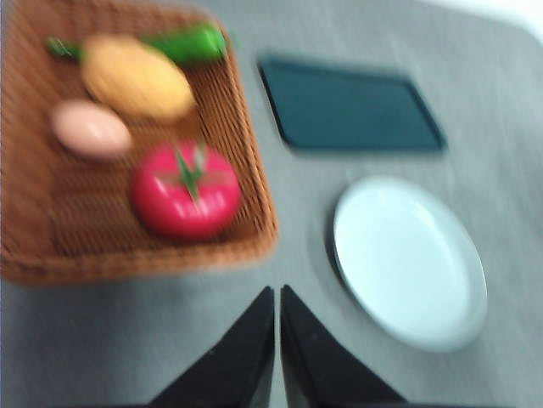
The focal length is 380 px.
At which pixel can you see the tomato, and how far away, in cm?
[186, 189], 27.8 cm

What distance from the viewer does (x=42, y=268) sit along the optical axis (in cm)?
22.9

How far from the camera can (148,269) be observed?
256mm

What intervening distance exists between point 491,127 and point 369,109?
252 millimetres

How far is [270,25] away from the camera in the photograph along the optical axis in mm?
551

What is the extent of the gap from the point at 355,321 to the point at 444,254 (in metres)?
0.15

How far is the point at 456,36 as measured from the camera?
77.5 cm

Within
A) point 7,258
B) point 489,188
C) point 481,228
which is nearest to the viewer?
point 7,258

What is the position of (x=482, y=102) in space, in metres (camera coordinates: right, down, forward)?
(0.355, -0.177, 0.673)

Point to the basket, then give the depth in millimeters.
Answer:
[250, 182], 327 millimeters

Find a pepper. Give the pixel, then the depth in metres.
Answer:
[189, 43], 0.376 metres

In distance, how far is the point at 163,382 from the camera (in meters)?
0.28

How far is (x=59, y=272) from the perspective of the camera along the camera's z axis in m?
0.23

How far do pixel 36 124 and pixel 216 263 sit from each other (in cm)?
18.5

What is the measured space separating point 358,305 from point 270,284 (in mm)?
91

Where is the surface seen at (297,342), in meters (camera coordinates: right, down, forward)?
(0.004, 0.031, 0.087)

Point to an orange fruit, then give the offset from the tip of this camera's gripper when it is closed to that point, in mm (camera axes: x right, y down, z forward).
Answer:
(136, 76), offset (-121, -138, 205)

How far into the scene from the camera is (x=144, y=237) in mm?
318

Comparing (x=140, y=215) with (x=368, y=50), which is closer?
(x=140, y=215)

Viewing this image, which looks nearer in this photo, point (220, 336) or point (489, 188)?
point (220, 336)

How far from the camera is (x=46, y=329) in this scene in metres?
0.27
